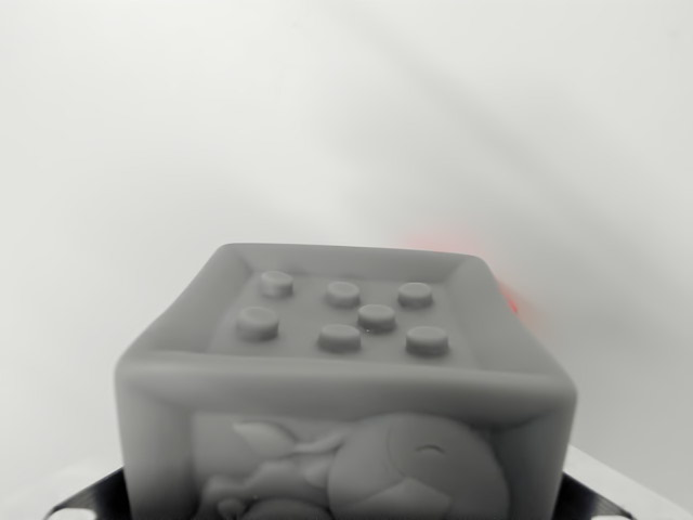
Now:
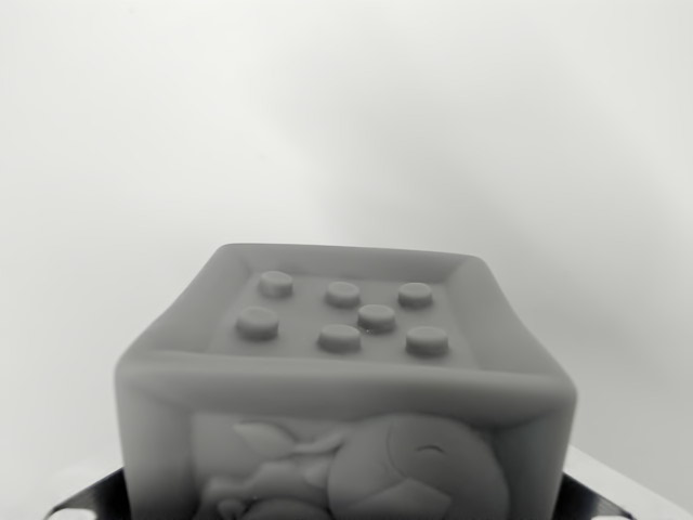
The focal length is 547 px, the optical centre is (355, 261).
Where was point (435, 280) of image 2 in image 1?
moved
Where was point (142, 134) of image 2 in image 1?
out of view
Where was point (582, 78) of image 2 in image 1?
out of view
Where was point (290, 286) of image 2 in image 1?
moved
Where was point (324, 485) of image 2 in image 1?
moved
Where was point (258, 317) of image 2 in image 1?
moved
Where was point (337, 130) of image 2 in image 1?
out of view
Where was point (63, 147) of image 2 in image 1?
out of view
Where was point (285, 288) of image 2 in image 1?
moved
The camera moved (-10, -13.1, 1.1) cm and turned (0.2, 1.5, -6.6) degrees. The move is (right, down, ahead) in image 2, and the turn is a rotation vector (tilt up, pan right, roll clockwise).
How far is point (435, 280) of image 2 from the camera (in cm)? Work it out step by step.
In image 1: it moved, so can't triangulate
Estimated depth ~ 10.3 cm
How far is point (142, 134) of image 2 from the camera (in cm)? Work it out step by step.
In image 1: out of view, so can't triangulate
Estimated depth ~ 21.9 cm
